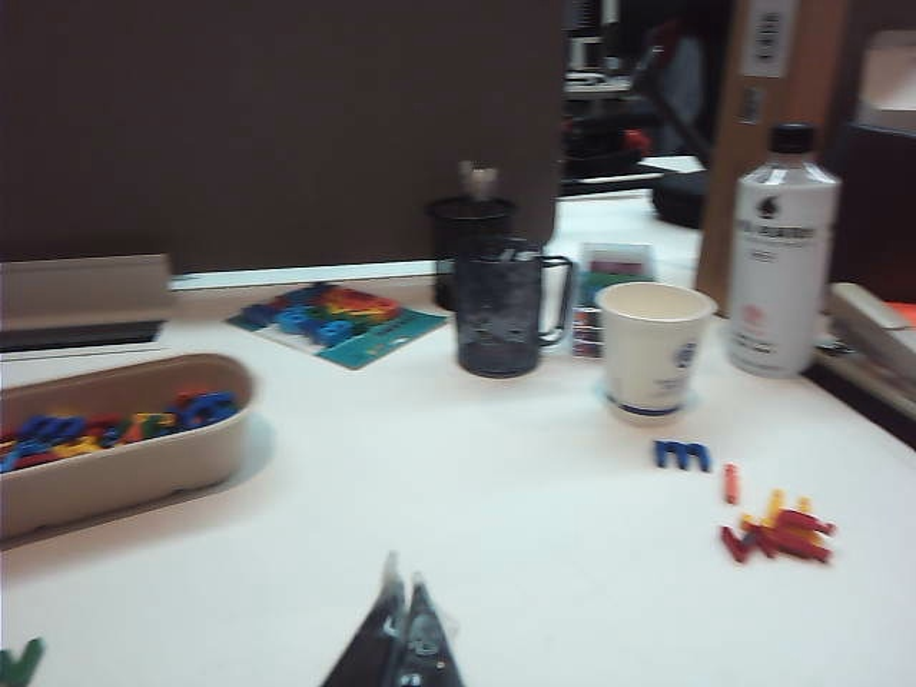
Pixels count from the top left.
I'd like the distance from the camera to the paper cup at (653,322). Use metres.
0.413 m

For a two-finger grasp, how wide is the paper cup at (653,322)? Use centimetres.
6.2 cm

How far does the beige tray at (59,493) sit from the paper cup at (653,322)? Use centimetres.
35.2 cm

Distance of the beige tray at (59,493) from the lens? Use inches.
13.6 in

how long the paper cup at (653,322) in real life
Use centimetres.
9.6 cm

